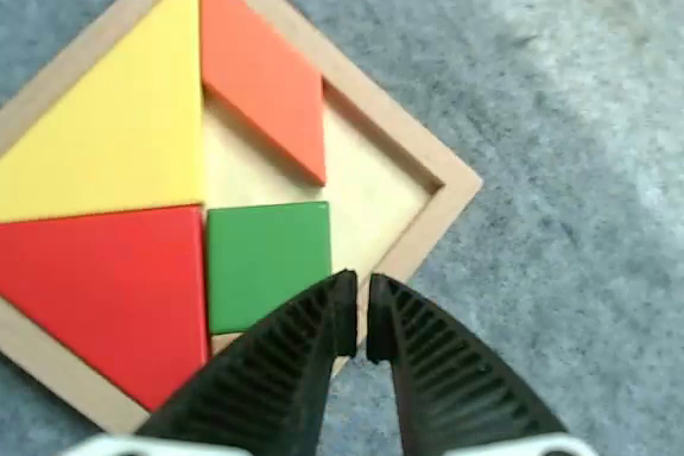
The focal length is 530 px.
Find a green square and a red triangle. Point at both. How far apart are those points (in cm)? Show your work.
Green square: at (267, 251), depth ≈ 15.7 cm
Red triangle: at (112, 283), depth ≈ 14.9 cm
Gap across the image ≈ 4.2 cm
Depth gap = 15.7 − 14.9 = 0.8 cm
Total distance = √(gap across the image² + depth gap²) = √(4.2² + 0.8²) = 4.3 cm
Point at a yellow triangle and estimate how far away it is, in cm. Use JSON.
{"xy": [114, 146], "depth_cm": 15.3}
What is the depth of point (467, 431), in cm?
7.9
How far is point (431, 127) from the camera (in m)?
0.182
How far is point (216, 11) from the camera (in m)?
0.162
